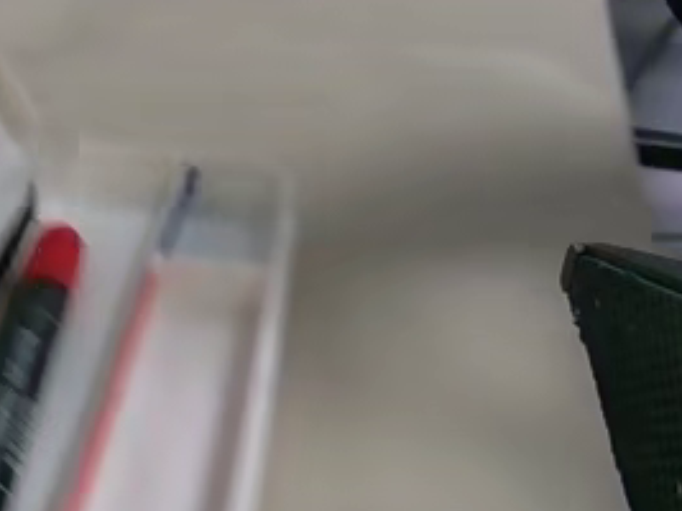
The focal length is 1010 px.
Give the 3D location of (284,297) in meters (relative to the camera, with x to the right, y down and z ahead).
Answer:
(-0.017, 0.012, 0.298)

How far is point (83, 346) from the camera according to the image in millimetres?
272

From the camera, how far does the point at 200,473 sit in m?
0.24

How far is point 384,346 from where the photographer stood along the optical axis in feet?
0.95

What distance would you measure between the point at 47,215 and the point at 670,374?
0.26m

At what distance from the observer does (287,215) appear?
332 millimetres

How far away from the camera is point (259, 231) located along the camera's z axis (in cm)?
32.6

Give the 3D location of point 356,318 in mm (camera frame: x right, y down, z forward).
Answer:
(4, 18, 297)

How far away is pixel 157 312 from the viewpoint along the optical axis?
286mm

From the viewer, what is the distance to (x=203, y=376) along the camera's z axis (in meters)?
0.27

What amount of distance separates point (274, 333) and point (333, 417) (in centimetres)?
3.3

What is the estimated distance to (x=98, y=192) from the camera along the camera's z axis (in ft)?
1.09

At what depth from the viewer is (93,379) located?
0.858 ft

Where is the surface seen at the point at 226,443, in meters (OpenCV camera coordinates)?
(-0.029, 0.046, 0.250)
